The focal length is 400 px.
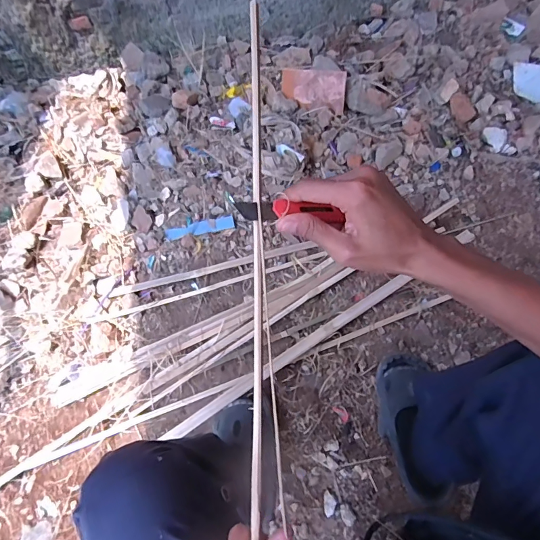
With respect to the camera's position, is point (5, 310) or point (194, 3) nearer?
point (5, 310)

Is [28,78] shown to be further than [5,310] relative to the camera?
Yes

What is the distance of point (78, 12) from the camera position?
1.293 meters

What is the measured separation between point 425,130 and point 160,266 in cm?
87.3

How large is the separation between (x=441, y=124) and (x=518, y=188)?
0.289 m

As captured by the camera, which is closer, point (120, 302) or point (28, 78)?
point (120, 302)

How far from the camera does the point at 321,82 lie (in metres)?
1.209

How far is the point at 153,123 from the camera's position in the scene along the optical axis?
4.113 feet

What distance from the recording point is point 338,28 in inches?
56.74

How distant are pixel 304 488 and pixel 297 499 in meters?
0.024

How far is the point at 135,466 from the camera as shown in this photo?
0.419 meters

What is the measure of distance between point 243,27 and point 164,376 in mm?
1215

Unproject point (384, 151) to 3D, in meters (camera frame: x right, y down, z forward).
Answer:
(0.329, -0.340, 1.156)

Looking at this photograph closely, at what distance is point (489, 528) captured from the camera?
1.336 ft

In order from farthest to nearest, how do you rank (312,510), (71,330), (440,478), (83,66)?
(83,66) > (71,330) > (312,510) > (440,478)

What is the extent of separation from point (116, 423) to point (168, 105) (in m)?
0.945

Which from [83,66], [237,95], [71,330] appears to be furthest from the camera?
[83,66]

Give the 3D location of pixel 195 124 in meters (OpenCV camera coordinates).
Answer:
(-0.231, -0.450, 1.243)

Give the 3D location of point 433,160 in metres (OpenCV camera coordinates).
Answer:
(0.477, -0.321, 1.175)

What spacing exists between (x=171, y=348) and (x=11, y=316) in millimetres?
441

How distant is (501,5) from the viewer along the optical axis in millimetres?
1407

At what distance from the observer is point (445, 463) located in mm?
659

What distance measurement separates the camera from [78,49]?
53.77 inches
